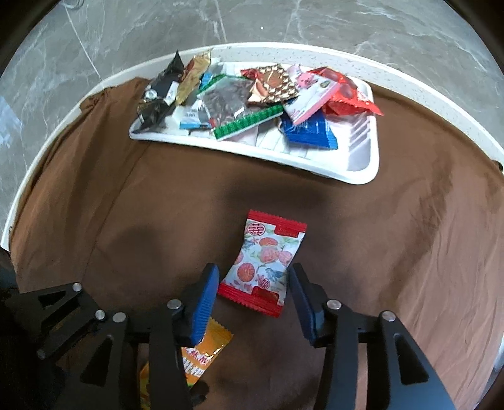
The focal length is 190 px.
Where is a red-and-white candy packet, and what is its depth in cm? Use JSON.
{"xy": [265, 262], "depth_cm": 12.1}
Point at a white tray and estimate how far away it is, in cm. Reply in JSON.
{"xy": [362, 170], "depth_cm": 13.0}
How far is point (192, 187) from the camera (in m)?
0.177
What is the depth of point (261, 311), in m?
0.112
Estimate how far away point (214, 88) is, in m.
0.159
